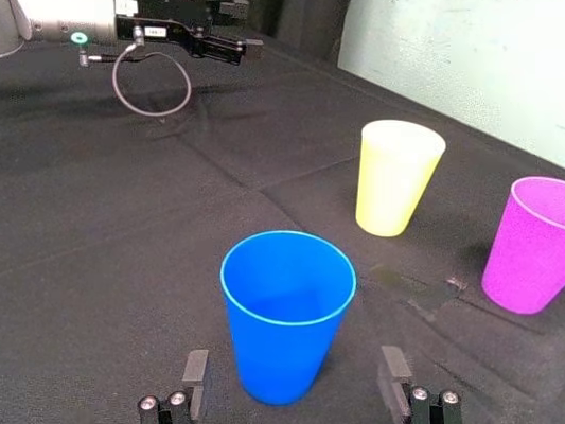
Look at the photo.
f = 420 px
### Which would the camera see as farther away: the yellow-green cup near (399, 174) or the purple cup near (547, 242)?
the yellow-green cup

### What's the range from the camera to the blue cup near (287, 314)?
roughly 24.9 cm

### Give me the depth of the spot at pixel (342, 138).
roughly 50.8 cm

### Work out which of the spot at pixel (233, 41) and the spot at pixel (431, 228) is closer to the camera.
the spot at pixel (431, 228)

